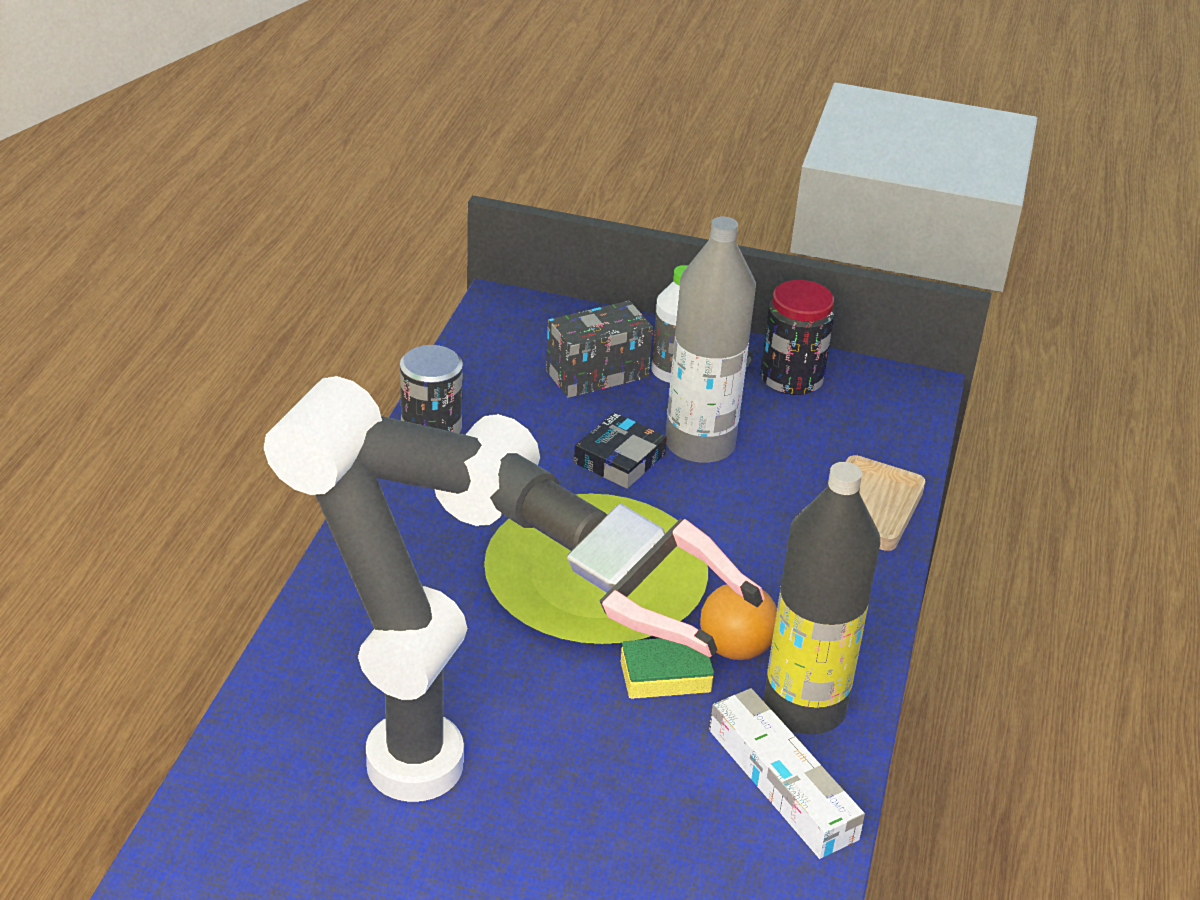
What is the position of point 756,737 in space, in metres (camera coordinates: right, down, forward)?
(0.155, 0.285, 1.780)

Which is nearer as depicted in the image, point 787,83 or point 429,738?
point 429,738

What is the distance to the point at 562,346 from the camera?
7.375 feet

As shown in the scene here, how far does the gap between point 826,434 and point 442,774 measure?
75.0cm

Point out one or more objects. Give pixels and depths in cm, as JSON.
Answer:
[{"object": "bottle", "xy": [710, 348], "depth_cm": 208.2}]

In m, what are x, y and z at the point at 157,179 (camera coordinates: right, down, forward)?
(-0.945, -0.578, 3.831)

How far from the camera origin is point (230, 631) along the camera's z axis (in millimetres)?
2770

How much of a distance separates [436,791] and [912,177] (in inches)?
86.21

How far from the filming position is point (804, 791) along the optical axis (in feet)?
5.668

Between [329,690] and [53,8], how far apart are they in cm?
254.6

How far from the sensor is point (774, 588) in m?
2.013

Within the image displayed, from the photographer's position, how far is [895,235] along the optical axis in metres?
3.641

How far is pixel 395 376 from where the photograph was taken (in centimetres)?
331.7

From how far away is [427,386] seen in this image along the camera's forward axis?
2.111m

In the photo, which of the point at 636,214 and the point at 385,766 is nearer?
the point at 385,766

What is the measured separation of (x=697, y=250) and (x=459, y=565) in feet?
1.954

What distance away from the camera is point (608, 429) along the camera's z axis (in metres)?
2.179

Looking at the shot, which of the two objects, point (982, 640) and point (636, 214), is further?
point (636, 214)
